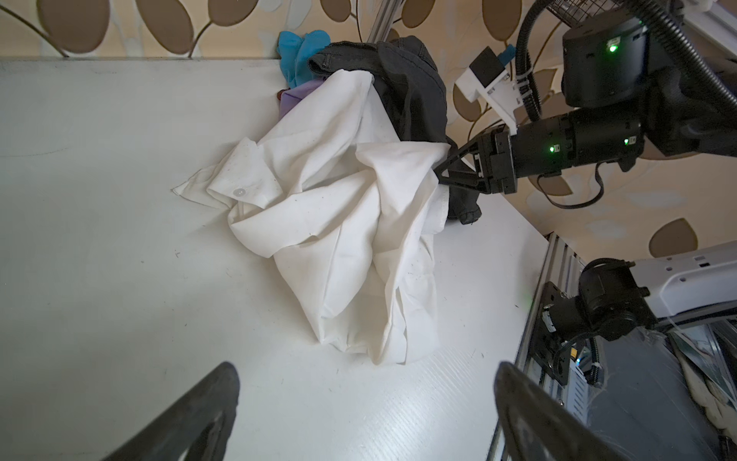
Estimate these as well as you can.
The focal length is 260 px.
the surface at (223, 225) z distance from camera = 312 mm
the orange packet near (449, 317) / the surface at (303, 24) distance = no orange packet in view
the surface at (252, 47) depth from viewpoint = 526 mm
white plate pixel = not visible
cloth (x, y) = (339, 219)
